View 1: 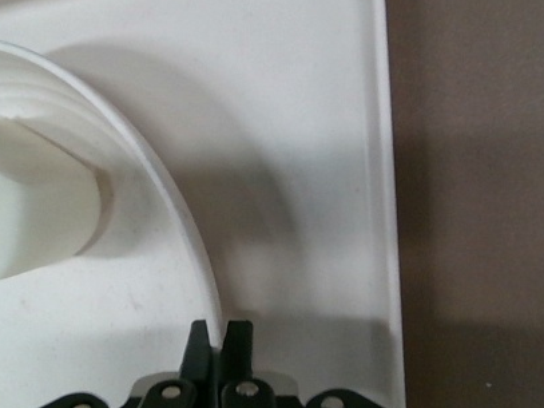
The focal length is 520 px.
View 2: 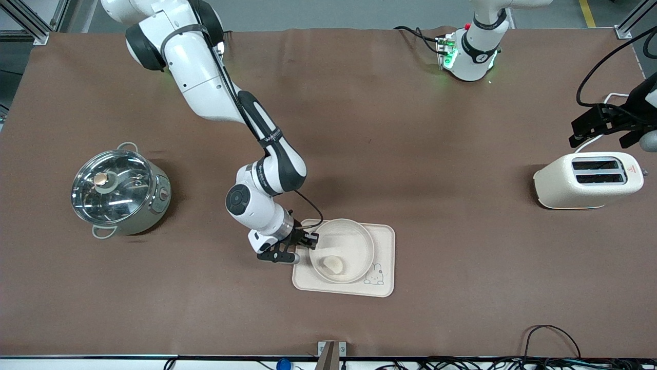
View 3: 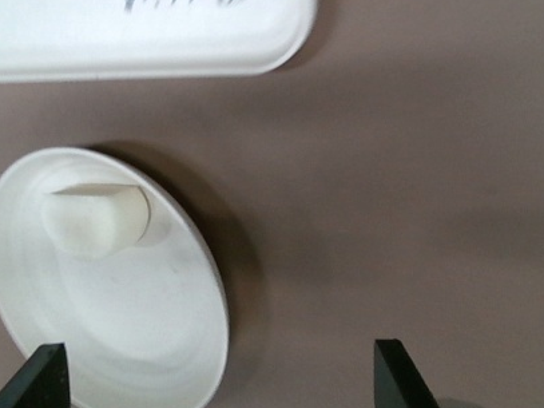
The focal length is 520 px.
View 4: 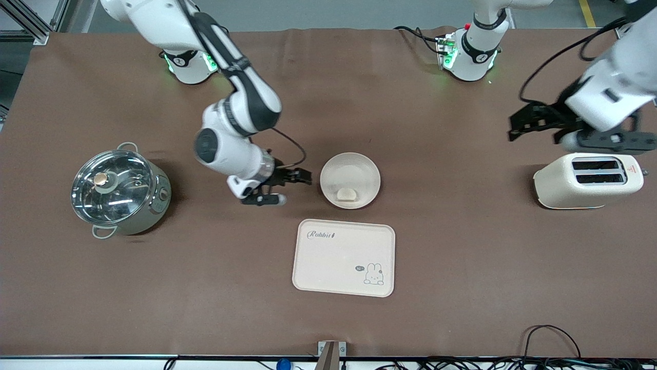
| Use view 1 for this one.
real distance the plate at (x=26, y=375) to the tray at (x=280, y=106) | 159 mm. |
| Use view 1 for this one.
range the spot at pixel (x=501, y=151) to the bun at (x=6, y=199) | 145 mm. |
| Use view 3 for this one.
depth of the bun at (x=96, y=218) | 295 mm. |
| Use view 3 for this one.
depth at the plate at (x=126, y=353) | 378 mm. |
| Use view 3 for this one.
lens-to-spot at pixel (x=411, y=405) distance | 119 mm. |
